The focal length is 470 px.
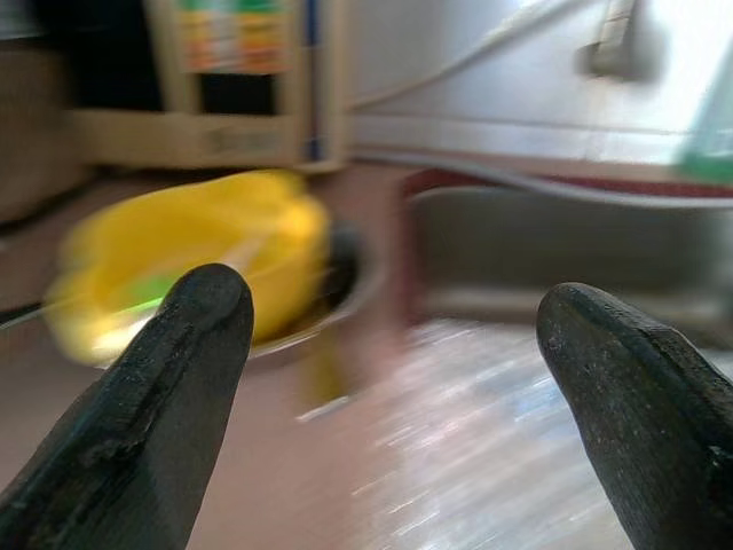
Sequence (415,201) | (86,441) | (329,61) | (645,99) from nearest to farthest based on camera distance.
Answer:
1. (86,441)
2. (329,61)
3. (415,201)
4. (645,99)

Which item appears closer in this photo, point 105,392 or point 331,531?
point 105,392

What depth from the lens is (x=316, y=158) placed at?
1.274 feet

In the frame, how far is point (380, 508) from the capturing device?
0.16 m

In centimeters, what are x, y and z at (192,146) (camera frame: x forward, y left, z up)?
(37.7, 14.5, 10.5)

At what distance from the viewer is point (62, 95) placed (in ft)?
1.12

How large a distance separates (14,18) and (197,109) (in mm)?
120

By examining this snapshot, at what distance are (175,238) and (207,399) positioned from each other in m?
0.20

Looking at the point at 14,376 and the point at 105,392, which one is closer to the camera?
the point at 105,392

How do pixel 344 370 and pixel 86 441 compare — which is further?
pixel 344 370

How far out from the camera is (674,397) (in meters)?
0.06

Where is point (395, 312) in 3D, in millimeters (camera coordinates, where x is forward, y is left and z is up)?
(271, -15, -23)

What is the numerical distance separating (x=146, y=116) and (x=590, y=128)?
468 mm

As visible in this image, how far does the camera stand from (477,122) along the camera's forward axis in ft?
1.73

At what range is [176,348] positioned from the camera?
0.227 feet

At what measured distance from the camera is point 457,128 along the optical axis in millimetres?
532

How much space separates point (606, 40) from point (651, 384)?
1.750 feet

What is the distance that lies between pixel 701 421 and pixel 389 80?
0.50 m

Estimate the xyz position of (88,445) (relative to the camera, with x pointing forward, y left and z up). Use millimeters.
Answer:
(55, 34, -21)

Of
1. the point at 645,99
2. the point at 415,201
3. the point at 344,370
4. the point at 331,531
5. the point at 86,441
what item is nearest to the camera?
the point at 86,441

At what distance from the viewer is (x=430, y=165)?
48.6 centimetres

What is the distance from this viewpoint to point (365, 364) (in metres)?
0.23

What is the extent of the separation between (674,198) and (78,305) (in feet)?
1.75
